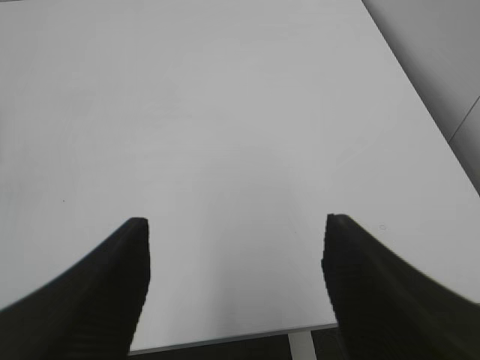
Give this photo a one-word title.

Emptiness

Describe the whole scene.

Two dark, blurry gripper fingers reach in from the bottom corners over a plain white surface with nothing standing on it. Past its right edge is a grey area, and below its near edge it is dark, with a pale upright strip showing.

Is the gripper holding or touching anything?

No, there is nothing between its two fingers.

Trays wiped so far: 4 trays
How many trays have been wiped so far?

4 trays

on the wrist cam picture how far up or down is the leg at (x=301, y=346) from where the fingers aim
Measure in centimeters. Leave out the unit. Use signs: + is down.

21.6

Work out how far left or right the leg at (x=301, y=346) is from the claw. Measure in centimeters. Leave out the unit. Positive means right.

6.0

